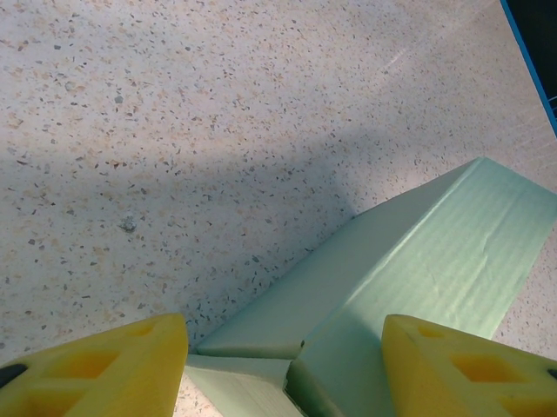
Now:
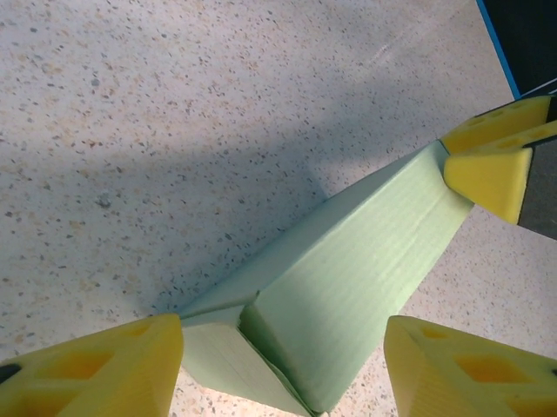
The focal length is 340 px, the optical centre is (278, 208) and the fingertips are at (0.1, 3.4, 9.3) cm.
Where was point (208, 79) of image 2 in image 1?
[232, 93]
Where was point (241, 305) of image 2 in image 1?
[286, 360]
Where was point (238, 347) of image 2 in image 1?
[282, 406]
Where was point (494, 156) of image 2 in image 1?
out of view
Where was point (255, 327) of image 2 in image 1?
[302, 385]
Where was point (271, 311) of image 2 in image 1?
[317, 364]
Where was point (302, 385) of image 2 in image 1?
out of view
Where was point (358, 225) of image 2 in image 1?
[408, 255]
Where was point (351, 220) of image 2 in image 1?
[398, 251]
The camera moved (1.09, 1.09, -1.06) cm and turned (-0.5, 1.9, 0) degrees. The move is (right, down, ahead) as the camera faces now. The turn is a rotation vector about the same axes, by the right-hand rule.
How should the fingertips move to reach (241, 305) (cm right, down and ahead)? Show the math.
In image 1: (286, 360)
Lens distortion: small
Without the rotation = (286, 360) rotated by (0.5, -1.9, 0) degrees = (275, 356)
Shift in y = 356 − 305 = 51 px
Pixels from centre = 356 − 208 = 148 px
Depth = (focal length × move down − pixels from centre × move ahead) / shift = (340 × 1.09 − 148 × (-1.06)) / 51 = (370.6 − (-156.88)) / 51 = 527.48 / 51 = 10.3 cm
Right of the camera = (x − centre x) × depth / focal length = (241 − 278) × 10.3 / 340 = -1.1 cm
Down from the camera = (y − centre y) × depth / focal length = (305 − 208) × 10.3 / 340 = 2.9 cm
From the fingertips = (right, down, depth) − fingertips = (-1.1, 2.9, 10.3) − (0.1, 3.4, 9.3) = (-1.2, -0.5, 1.0) cm
Would closing now pinch that exact spot? maybe
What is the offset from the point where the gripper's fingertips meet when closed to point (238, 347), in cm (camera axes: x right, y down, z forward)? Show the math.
In image 1: (282, 406)
Lens distortion: small
Without the rotation = (282, 406) rotated by (0.5, -1.9, 0) degrees = (271, 402)
Shift in y = 402 − 347 = 55 px
Pixels from centre = 402 − 208 = 194 px
Depth = (focal length × move down − pixels from centre × move ahead) / shift = (340 × 1.09 − 194 × (-1.06)) / 55 = (370.6 − (-205.64)) / 55 = 576.24 / 55 = 10.5 cm
Right of the camera = (x − centre x) × depth / focal length = (238 − 278) × 10.5 / 340 = -1.2 cm
Down from the camera = (y − centre y) × depth / focal length = (347 − 208) × 10.5 / 340 = 4.3 cm
From the fingertips = (right, down, depth) − fingertips = (-1.2, 4.3, 10.5) − (0.1, 3.4, 9.3) = (-1.3, 0.9, 1.2) cm
Would closing now pinch that exact spot? maybe
